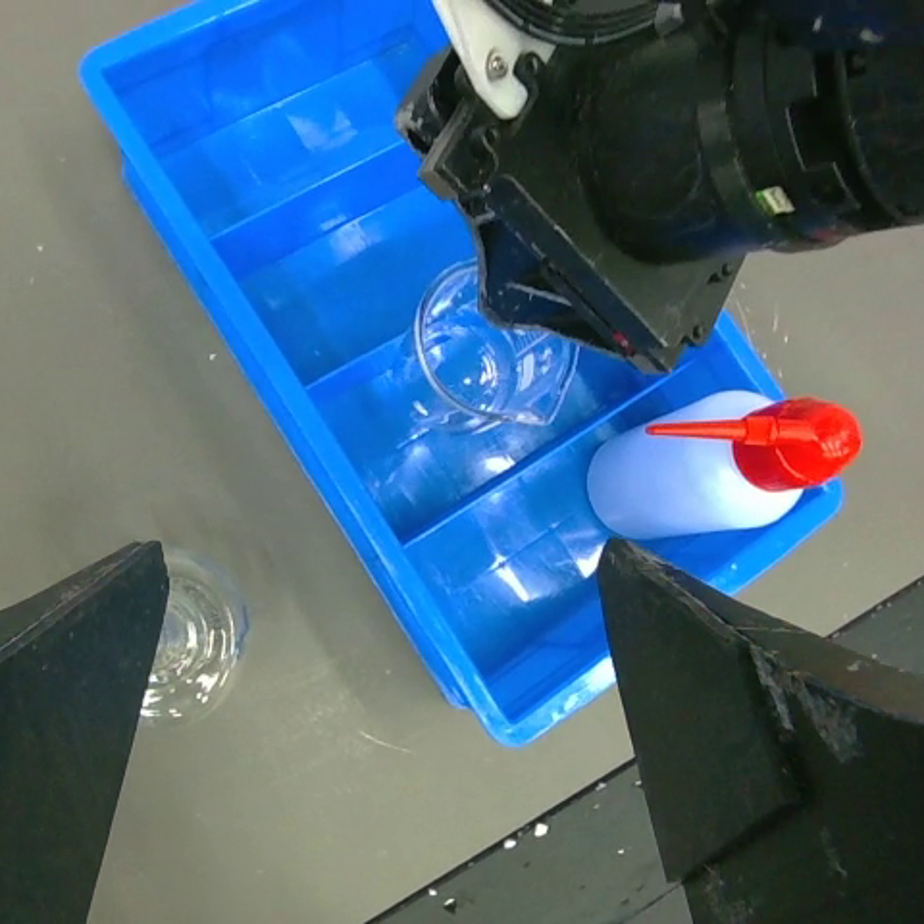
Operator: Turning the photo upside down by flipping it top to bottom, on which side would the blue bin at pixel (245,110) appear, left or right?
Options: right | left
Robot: left
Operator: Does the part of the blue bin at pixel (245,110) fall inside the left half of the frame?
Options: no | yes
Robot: yes
